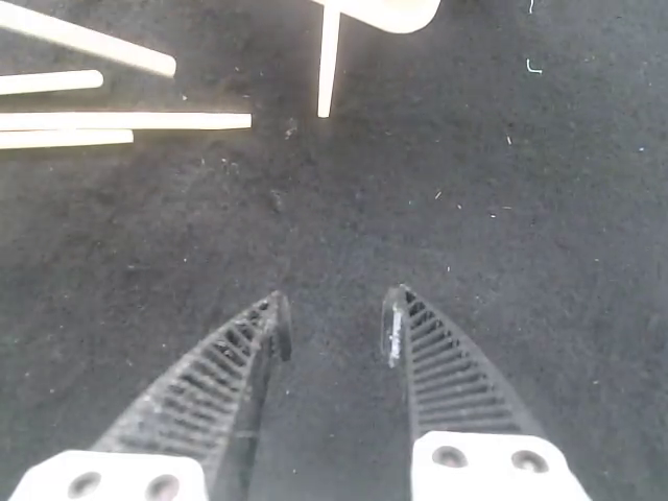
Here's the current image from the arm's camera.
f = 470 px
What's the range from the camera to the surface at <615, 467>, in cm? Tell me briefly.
Along the camera's viewing axis, the surface at <615, 467> is 9.6cm out.
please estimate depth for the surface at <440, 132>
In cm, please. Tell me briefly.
The range from the camera to the surface at <440, 132> is 11.2cm.
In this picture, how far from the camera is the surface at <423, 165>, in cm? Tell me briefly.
The surface at <423, 165> sits 10.9cm from the camera.
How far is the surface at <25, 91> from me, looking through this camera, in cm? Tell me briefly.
The depth of the surface at <25, 91> is 10.1cm.
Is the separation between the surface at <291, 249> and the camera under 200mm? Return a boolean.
true
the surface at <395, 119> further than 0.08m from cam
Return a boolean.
true
